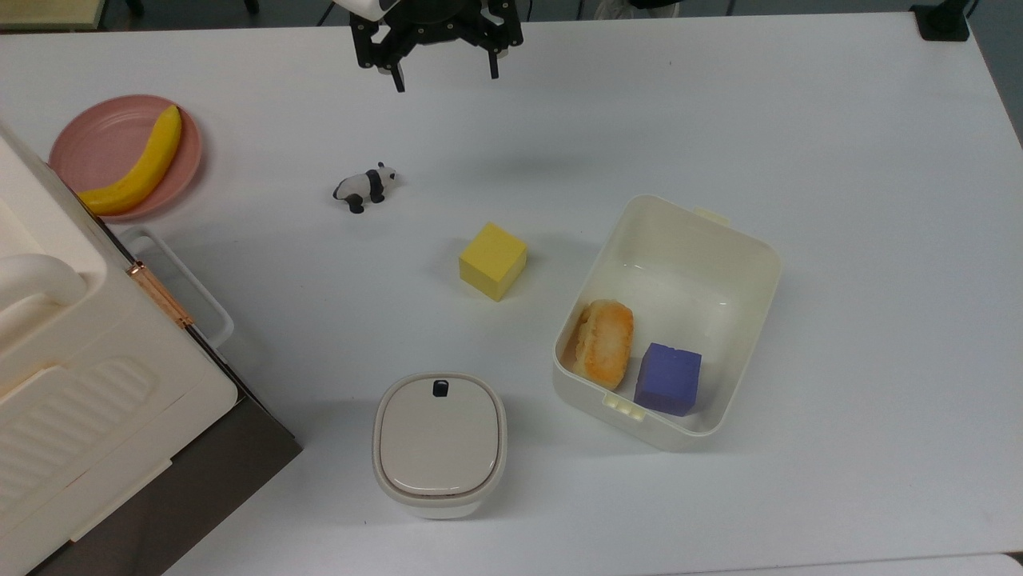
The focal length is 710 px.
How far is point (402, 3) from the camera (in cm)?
56.5
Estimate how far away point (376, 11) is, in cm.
50.7
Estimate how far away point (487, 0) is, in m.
0.61
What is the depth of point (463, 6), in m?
0.58
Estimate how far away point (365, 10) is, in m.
0.50
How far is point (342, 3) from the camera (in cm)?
51.2
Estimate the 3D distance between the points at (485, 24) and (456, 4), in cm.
8.3
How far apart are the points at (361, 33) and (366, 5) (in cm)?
12.3
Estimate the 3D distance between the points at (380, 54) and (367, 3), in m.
0.16
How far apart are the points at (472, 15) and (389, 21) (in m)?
0.07
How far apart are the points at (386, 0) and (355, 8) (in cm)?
2.3
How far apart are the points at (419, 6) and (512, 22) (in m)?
0.10
